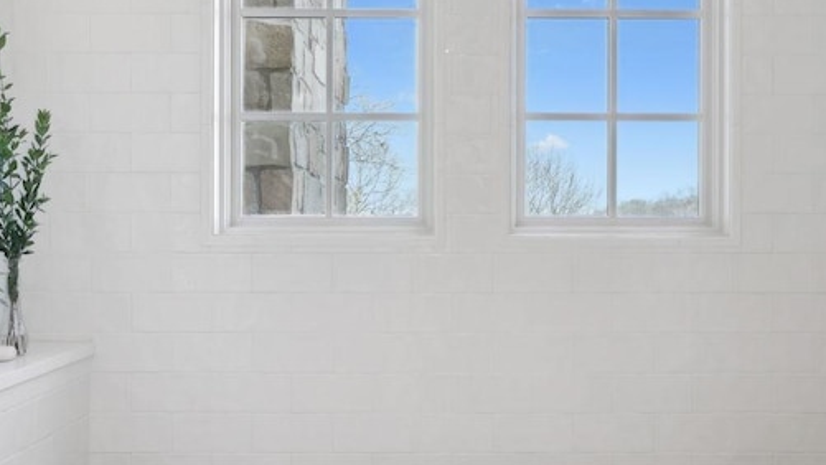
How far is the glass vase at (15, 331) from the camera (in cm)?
280.9
